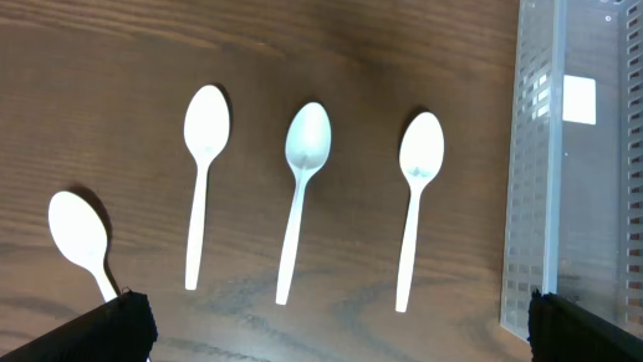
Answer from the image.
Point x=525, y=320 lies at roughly 29.2 centimetres from the camera.
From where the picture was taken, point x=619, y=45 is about 37.2 centimetres away.
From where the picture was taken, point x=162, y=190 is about 34.3 centimetres away.
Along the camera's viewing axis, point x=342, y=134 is 35.4 centimetres out.
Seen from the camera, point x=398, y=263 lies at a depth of 33.9 centimetres.
